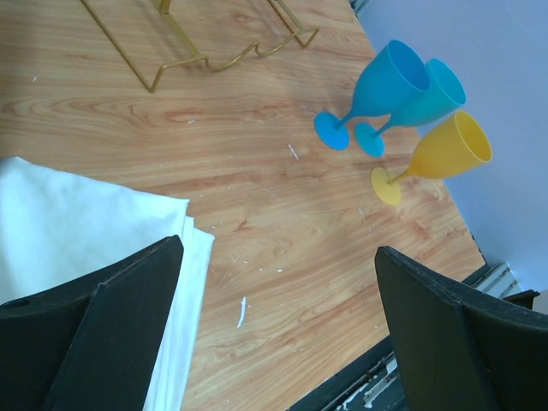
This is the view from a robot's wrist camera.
Operator: Pick the farther one: the spot at x=291, y=128 or the spot at x=73, y=264.
Robot: the spot at x=291, y=128
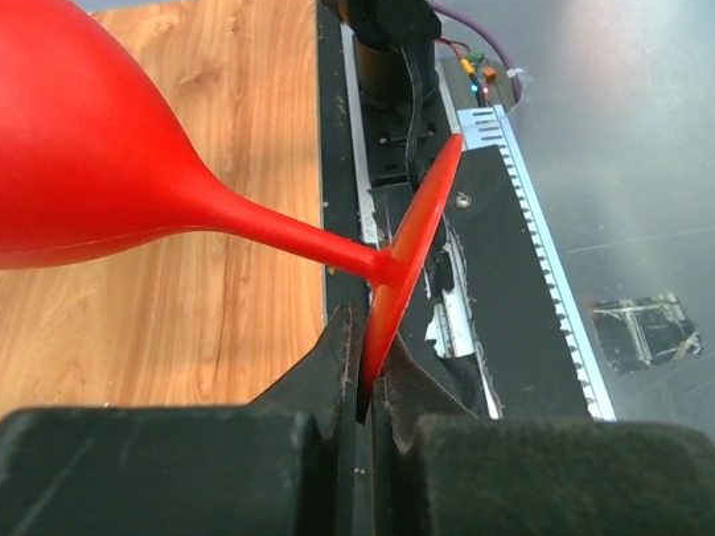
Operator: Pick the farther one: the spot at x=385, y=417 or the spot at x=225, y=167.
Robot: the spot at x=225, y=167
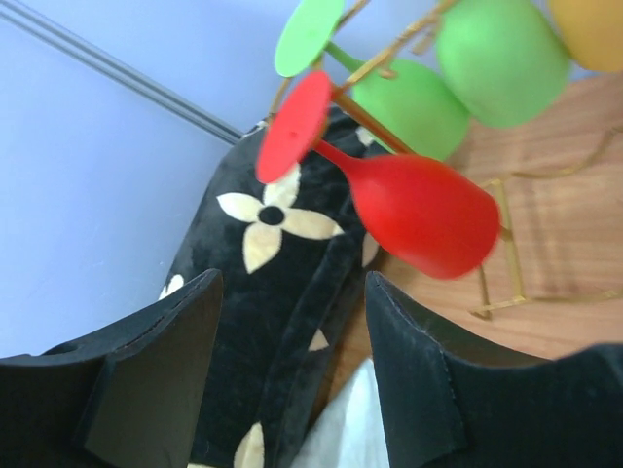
Operator: Pick the farther one: the spot at x=237, y=372 or the spot at x=437, y=228.
Robot: the spot at x=237, y=372
